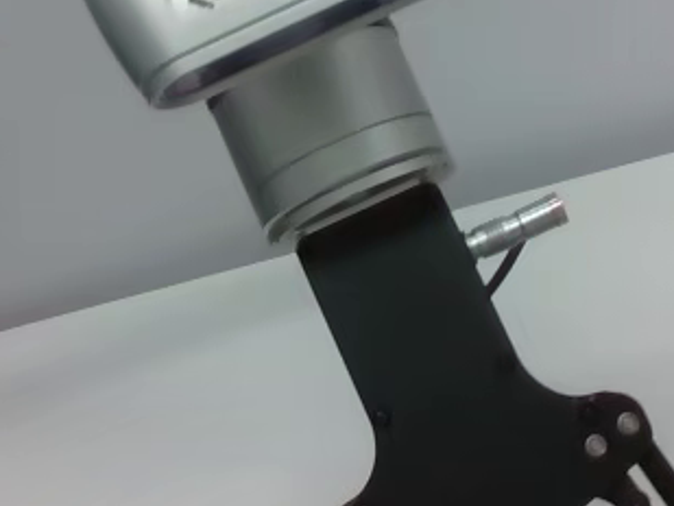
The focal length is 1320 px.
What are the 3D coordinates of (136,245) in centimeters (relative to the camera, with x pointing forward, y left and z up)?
(78.9, 12.0, 0.5)

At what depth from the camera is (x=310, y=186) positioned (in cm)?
33.3

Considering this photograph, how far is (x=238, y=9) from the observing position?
0.955 feet

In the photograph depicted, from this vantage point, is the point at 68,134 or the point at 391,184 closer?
the point at 391,184

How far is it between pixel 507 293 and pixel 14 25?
309 mm

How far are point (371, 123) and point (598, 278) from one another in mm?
356

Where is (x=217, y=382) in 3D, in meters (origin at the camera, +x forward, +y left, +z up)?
(0.651, 0.059, -0.064)

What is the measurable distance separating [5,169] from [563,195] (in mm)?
322

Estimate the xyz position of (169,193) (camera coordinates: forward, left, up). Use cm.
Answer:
(78.4, 10.0, 3.6)

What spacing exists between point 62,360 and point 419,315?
404mm

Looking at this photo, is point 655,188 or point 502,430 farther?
point 655,188

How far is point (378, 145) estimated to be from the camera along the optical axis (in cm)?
33.2

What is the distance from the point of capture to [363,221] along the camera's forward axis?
34.3cm

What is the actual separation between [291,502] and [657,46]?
0.41m

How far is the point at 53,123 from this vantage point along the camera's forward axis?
0.75m

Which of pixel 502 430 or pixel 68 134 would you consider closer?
pixel 502 430

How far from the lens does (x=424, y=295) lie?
1.122ft

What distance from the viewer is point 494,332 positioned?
0.34 meters

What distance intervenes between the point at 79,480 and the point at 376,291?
29.8cm

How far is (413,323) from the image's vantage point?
342 millimetres

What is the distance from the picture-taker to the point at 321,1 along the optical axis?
0.29 metres
